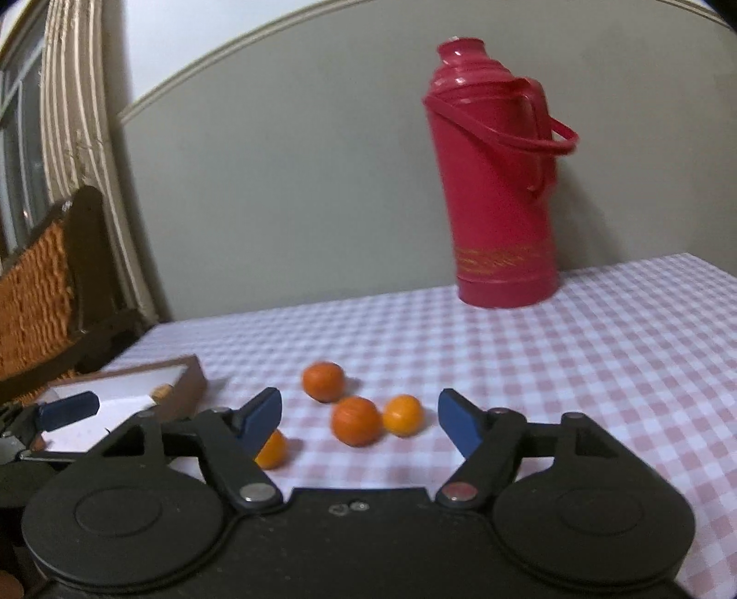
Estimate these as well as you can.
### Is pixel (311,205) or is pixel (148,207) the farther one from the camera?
Pixel (148,207) is the more distant one.

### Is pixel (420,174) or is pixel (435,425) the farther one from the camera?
Pixel (420,174) is the more distant one.

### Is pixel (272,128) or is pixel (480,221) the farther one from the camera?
Pixel (272,128) is the more distant one.

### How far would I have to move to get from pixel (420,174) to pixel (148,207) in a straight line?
~62.3 cm

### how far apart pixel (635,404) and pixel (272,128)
About 65.3 cm, straight-line.

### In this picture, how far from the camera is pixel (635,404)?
Maybe 19.4 cm.

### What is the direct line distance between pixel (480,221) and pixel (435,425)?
approx 26.2 cm

